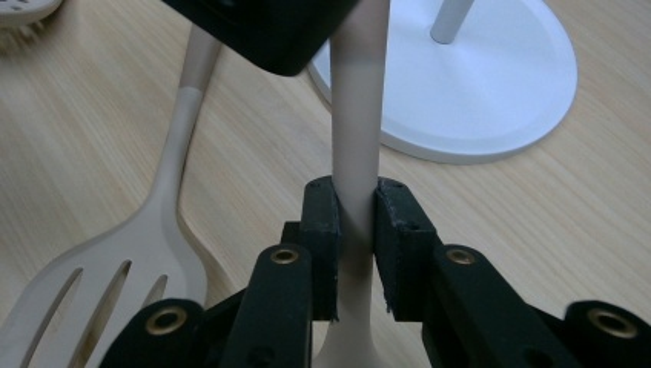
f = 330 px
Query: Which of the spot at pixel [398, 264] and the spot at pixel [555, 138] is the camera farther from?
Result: The spot at pixel [555, 138].
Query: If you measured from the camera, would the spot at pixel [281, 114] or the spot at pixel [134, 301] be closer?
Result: The spot at pixel [134, 301].
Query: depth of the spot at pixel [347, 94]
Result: 0.080 m.
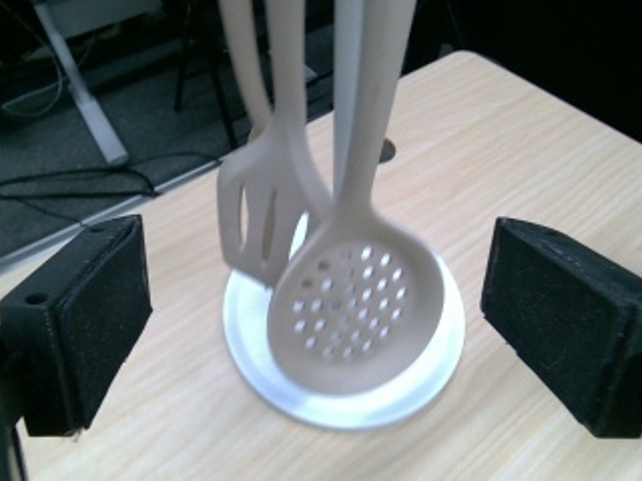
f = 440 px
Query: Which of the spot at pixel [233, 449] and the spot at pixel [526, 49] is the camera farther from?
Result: The spot at pixel [526, 49].
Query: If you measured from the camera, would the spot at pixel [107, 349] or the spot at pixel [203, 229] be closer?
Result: The spot at pixel [107, 349].
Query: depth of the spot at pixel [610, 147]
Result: 0.533 m.
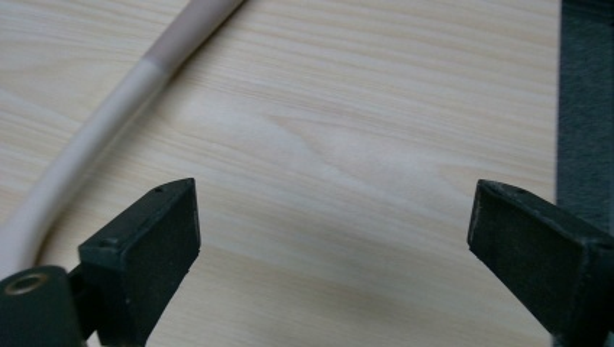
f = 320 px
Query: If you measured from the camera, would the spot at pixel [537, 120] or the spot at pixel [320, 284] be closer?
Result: The spot at pixel [320, 284].
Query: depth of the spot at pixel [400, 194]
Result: 0.151 m.
